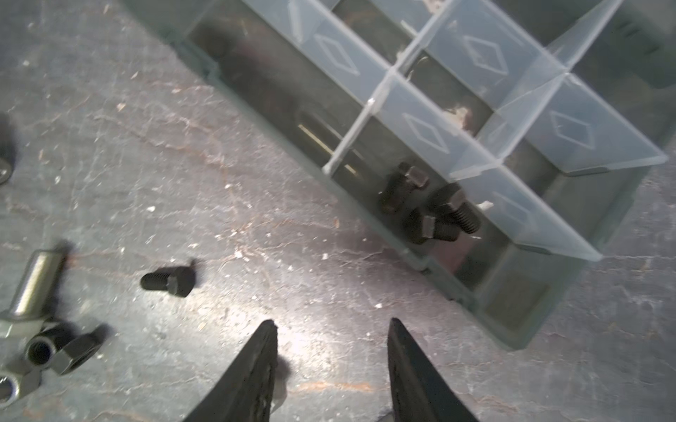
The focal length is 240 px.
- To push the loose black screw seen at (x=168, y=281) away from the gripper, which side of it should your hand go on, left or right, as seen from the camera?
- Right
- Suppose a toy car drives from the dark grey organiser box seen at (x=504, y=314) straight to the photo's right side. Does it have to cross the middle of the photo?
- No
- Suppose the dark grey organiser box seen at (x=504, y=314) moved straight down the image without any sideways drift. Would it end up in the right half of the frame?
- Yes
